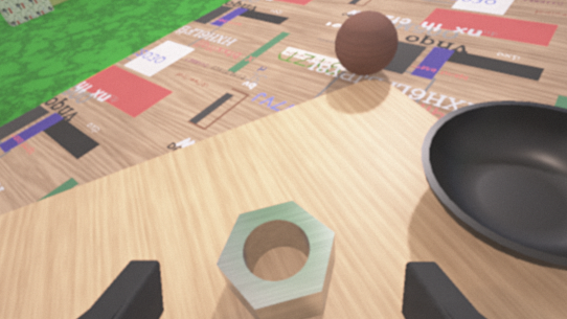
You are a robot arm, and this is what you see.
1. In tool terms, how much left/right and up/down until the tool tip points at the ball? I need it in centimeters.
5.0 right, 9.0 up
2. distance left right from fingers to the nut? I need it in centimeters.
0.6 left
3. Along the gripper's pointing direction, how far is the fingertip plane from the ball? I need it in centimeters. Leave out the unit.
10.9
